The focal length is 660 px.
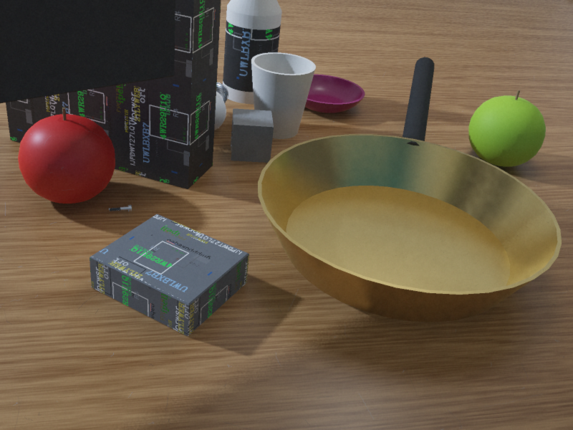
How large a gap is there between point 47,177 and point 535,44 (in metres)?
0.909

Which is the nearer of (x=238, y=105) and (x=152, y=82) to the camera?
(x=152, y=82)

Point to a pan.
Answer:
(407,221)

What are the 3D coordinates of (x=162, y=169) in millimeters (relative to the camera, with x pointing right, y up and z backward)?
(-111, 41, -589)

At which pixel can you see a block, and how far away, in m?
(251,135), 0.635 m

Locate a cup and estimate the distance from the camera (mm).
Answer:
(282, 89), 663 mm

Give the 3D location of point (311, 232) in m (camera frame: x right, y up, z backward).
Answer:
(0.021, -0.015, -0.545)

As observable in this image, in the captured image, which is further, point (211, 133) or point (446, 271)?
point (211, 133)

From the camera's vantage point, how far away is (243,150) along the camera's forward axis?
64.3cm

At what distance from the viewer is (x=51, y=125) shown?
0.518 metres

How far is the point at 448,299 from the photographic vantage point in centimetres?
43.3

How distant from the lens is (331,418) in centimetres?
38.6

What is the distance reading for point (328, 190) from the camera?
0.609 m

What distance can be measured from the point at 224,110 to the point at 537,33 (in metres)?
0.760

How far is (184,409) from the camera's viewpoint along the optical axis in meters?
0.380

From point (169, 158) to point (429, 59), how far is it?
0.337 metres

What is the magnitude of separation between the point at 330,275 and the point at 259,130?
0.225 meters

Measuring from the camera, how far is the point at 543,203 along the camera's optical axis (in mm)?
544

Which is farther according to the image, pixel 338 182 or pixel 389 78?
pixel 389 78

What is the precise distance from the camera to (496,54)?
1.049 m

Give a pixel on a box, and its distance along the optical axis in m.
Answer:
(170,272), 0.442 m
